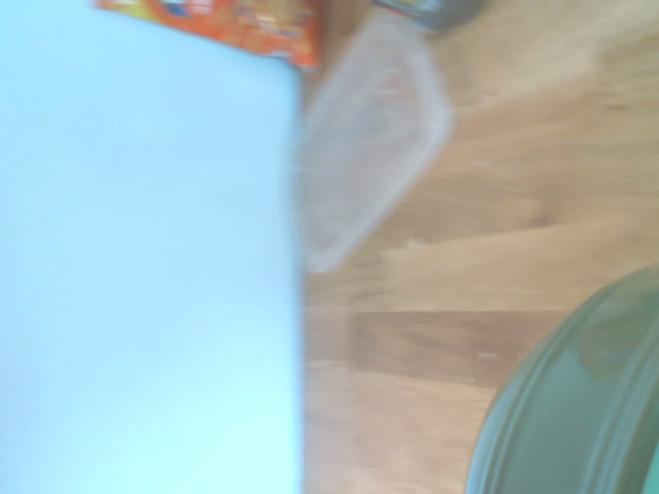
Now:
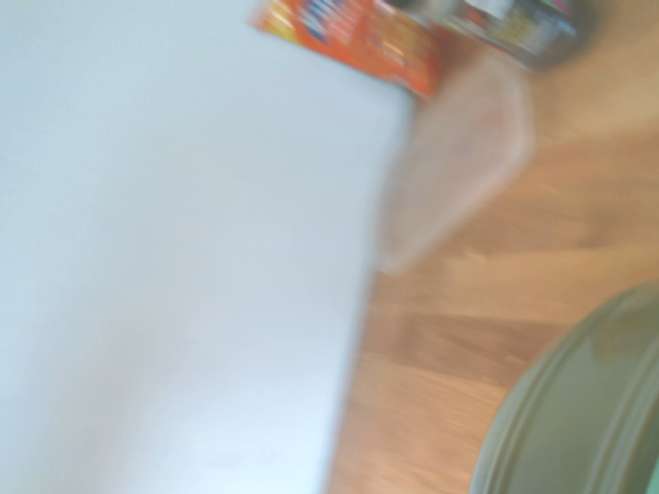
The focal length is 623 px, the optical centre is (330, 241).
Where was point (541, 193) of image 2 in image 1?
[474, 169]
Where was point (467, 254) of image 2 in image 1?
[406, 244]
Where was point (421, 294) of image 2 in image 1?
[363, 292]
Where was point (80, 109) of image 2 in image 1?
out of view
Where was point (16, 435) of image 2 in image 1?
out of view
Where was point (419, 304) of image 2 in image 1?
[363, 303]
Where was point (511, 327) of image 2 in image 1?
[474, 320]
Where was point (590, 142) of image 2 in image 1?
[518, 106]
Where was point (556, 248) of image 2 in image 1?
[506, 228]
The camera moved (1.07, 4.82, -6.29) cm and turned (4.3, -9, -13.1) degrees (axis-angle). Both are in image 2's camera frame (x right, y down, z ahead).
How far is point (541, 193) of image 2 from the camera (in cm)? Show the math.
Same point in image 1: (474, 169)
Lens distortion: small
Without the rotation = (474, 169) rotated by (-4.3, 9, 13.1) degrees = (588, 261)
Parallax in y = 261 - 193 = 68 px
Pixels from centre = 261 - 241 = 20 px
Depth = (focal length * move down - pixels from centre * move ahead) / parallax = (623 * 4.82 - 20 * (-6.29)) / 68 = (3002.86 - (-125.8)) / 68 = 3128.66 / 68 = 46.0 cm
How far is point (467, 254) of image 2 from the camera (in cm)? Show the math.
Same point in image 1: (406, 244)
Lens distortion: small
Without the rotation = (406, 244) rotated by (-4.3, 9, 13.1) degrees = (500, 321)
Parallax in y = 321 - 254 = 67 px
Pixels from centre = 321 - 241 = 80 px
Depth = (focal length * move down - pixels from centre * move ahead) / parallax = (623 * 4.82 - 80 * (-6.29)) / 67 = (3002.86 - (-503.2)) / 67 = 3506.06 / 67 = 52.3 cm
